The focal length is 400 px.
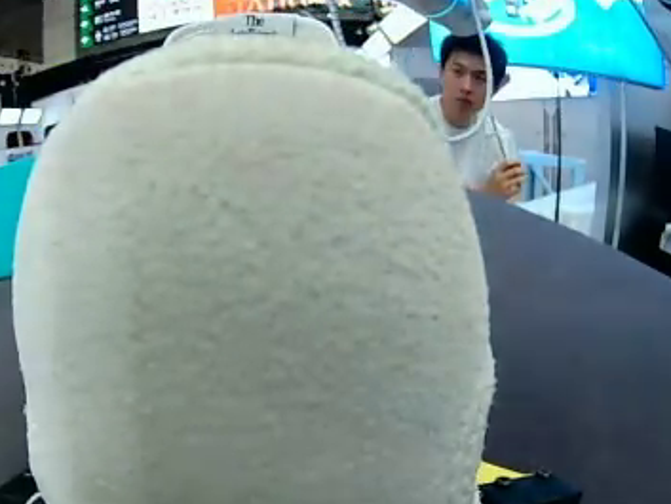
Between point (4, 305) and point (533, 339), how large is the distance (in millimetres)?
449

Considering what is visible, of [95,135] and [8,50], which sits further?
[8,50]

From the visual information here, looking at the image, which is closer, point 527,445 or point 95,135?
point 95,135

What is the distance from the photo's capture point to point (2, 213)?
1.154 ft

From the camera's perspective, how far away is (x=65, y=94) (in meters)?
5.44

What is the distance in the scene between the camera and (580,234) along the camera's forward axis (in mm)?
470

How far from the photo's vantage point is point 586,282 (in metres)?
0.31

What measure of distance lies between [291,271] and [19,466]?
0.572ft

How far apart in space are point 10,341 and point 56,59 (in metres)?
7.62

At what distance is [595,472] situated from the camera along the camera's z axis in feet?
0.39

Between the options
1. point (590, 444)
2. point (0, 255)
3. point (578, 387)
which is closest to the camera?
point (590, 444)

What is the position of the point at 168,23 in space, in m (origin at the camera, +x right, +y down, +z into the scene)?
(-2.526, -3.775, 5.334)

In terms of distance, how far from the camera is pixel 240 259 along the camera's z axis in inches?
1.50

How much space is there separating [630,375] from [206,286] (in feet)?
0.78

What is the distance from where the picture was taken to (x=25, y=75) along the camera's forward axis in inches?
195.19

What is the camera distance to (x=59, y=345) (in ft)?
0.12

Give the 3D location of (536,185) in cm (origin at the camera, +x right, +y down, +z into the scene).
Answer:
(142.9, -49.9, 257.8)

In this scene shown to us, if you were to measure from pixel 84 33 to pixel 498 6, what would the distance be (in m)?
6.77

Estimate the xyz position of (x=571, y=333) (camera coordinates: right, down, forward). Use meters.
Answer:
(0.157, 0.048, 0.228)

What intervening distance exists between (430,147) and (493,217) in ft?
1.82

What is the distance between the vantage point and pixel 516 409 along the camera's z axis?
0.16 meters

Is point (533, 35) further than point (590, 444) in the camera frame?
Yes

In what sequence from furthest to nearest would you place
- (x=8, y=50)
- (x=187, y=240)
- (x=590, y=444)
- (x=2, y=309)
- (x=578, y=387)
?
(x=8, y=50) > (x=2, y=309) > (x=578, y=387) > (x=590, y=444) > (x=187, y=240)
